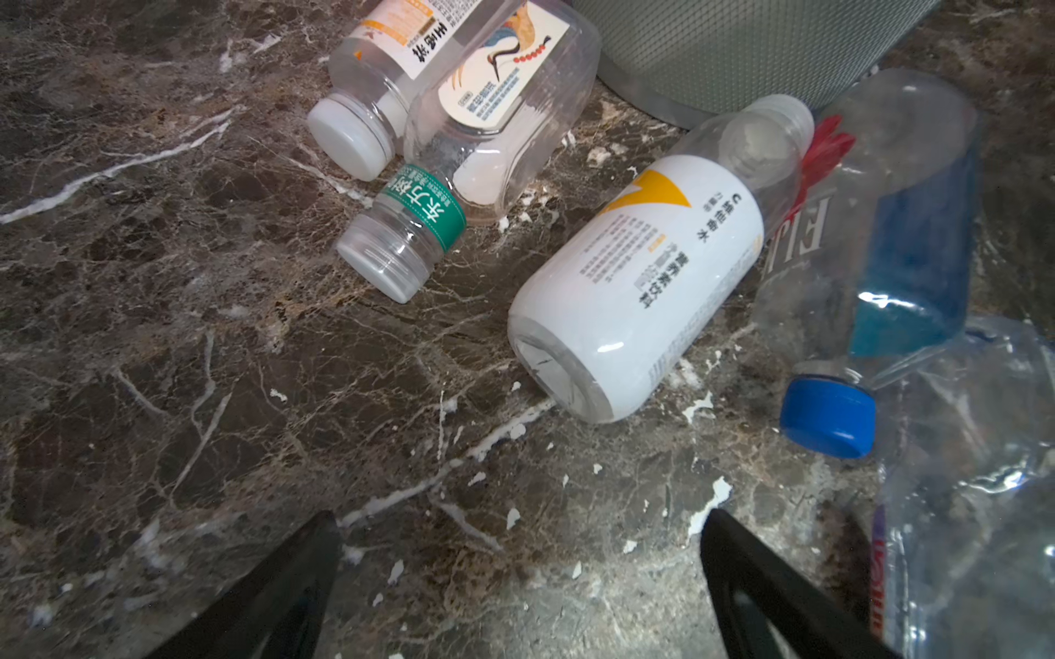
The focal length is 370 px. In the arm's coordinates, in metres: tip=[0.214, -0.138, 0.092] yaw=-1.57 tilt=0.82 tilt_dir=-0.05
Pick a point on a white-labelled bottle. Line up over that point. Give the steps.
White-labelled bottle: at (644, 273)
Spot straight below the gripper: (503, 501)
Error right in the picture ≈ 0.049 m
Error up in the picture ≈ 0.076 m
Picture right, in the arm's axes = (cos(yaw), sin(yaw)) = (cos(-1.57), sin(-1.57)) = (0.001, -1.000)
Picture up, in the arm's axes = (-sin(yaw), cos(yaw)) = (1.000, 0.001)
Move = error right · picture right + error up · picture up = 0.049 · (0.001, -1.000) + 0.076 · (1.000, 0.001) = (0.076, -0.049) m
New position = tip + move = (0.214, -0.138) + (0.076, -0.049) = (0.290, -0.187) m
Length of the move = √(0.076² + (-0.049)²) = 0.090 m
Lined up before moving (within 0.02 m)? 0.090 ≥ 0.02, so no
